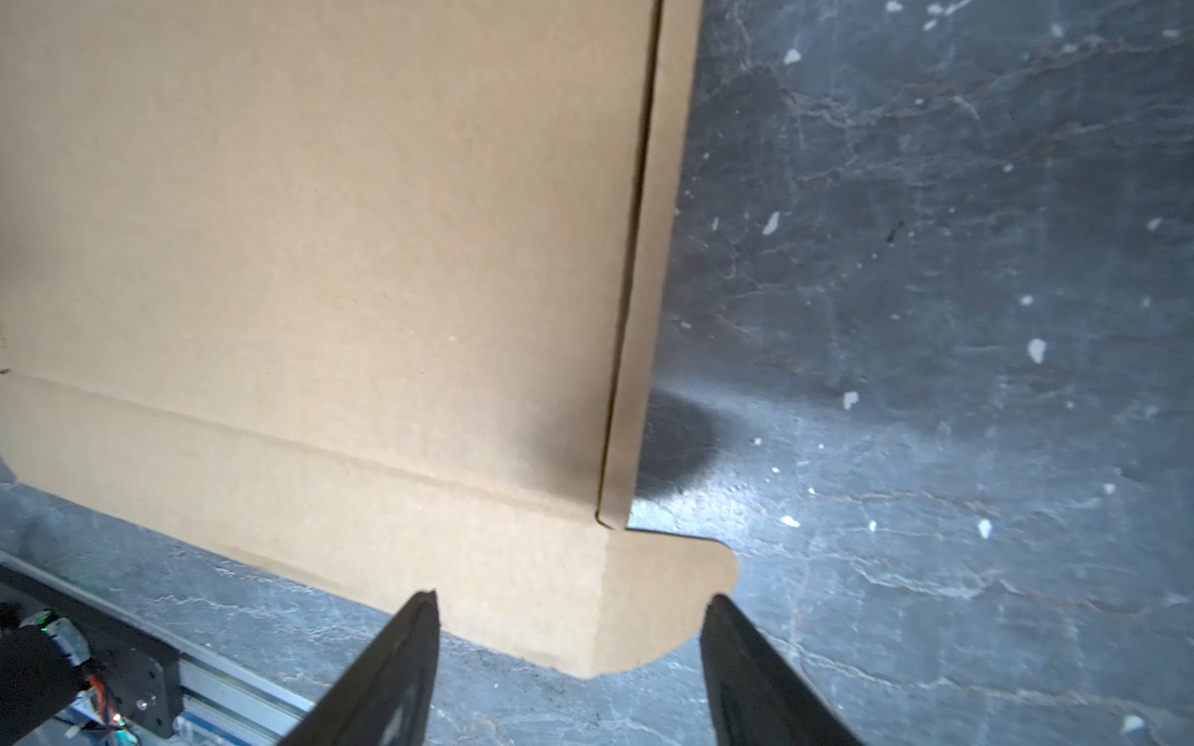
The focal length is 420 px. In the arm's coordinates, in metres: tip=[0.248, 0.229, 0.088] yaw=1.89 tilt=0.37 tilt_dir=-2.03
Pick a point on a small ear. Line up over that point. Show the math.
Small ear: at (648, 589)
Going straight down, the gripper lands at: (610, 523)
Offset right in the image ≈ 0.013 m
Offset up in the image ≈ -0.022 m
Image right, in the arm's axes = (cos(yaw), sin(yaw)) = (cos(1.89), sin(1.89)) = (-0.314, 0.949)
Image up, in the arm's axes = (-sin(yaw), cos(yaw)) = (-0.949, -0.314)
Move = offset right × image right + offset up × image up = 0.013 × (-0.314, 0.949) + (-0.022) × (-0.949, -0.314) = (0.017, 0.019) m
Goal = tip + move = (0.248, 0.229) + (0.017, 0.019) = (0.265, 0.248) m
Length of the move = √(0.017² + 0.019²) = 0.025 m
Lined up to begin with (within 0.02 m)? 0.025 ≥ 0.02, so no
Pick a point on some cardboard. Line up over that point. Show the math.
Cardboard: at (337, 211)
Going straight down, the gripper lands at: (610, 523)
Offset right in the image ≈ -0.082 m
Offset up in the image ≈ 0.087 m
Image right, in the arm's axes = (cos(yaw), sin(yaw)) = (cos(1.89), sin(1.89)) = (-0.314, 0.949)
Image up, in the arm's axes = (-sin(yaw), cos(yaw)) = (-0.949, -0.314)
Move = offset right × image right + offset up × image up = -0.082 × (-0.314, 0.949) + 0.087 × (-0.949, -0.314) = (-0.057, -0.105) m
Goal = tip + move = (0.248, 0.229) + (-0.057, -0.105) = (0.191, 0.124) m
Length of the move = √((-0.057)² + (-0.105)²) = 0.119 m
Lined up to begin with (within 0.02 m)? 0.119 ≥ 0.02, so no
